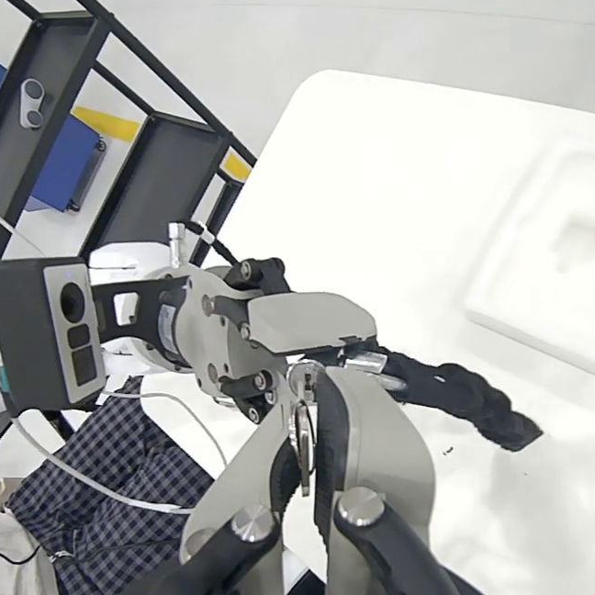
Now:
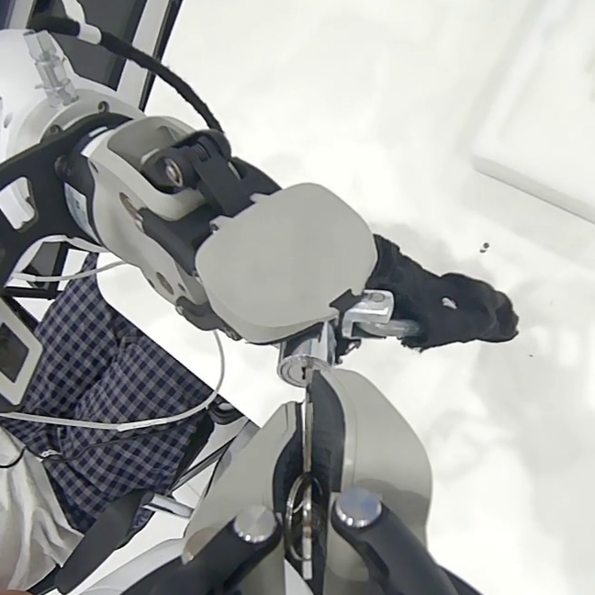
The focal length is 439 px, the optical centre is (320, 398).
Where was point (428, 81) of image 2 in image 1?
[430, 253]
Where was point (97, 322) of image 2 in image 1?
[131, 433]
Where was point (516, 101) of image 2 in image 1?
[498, 270]
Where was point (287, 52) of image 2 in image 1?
[320, 229]
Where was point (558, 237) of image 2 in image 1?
[540, 374]
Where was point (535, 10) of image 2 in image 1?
[512, 206]
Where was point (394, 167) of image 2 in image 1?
[402, 315]
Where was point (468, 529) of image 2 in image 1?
out of view
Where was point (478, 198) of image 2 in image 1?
[472, 342]
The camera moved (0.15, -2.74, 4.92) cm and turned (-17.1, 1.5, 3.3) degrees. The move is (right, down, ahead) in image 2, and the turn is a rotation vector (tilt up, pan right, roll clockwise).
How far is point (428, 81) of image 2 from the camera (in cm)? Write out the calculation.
In image 1: (430, 253)
Lens distortion: too large to triangulate
Depth by eye ≈ 39.6 cm
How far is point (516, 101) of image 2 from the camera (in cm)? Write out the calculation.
In image 1: (498, 270)
Lens distortion: too large to triangulate
Depth by eye ≈ 34.0 cm
